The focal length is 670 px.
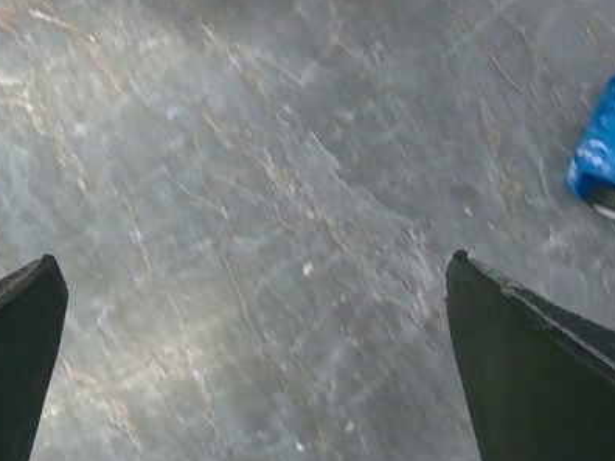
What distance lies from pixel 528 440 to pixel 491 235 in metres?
0.200

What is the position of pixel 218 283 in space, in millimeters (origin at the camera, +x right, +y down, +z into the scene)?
(-40, 23, 301)

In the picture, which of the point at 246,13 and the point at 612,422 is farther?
the point at 246,13

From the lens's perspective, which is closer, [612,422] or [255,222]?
[612,422]

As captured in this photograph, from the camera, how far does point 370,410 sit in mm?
306

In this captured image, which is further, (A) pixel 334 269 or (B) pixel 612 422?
(A) pixel 334 269

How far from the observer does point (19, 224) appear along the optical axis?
0.299 m

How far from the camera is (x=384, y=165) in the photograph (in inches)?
11.76

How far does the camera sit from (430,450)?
30.7 centimetres

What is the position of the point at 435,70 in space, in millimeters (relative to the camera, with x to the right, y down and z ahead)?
(56, -71, 296)

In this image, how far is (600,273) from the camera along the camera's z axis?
30.2cm

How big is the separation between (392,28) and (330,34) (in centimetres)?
2.7

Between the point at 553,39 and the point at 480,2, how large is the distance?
36 mm

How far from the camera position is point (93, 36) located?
0.965ft

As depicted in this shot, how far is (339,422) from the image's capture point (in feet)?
1.003

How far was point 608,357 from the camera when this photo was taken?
93 mm

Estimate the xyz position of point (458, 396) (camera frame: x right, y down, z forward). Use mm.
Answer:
(66, 73, 305)

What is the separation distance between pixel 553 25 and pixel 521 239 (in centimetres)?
9.4

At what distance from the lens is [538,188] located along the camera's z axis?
30.0cm

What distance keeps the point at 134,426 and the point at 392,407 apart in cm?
11.7

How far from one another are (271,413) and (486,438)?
18.9cm
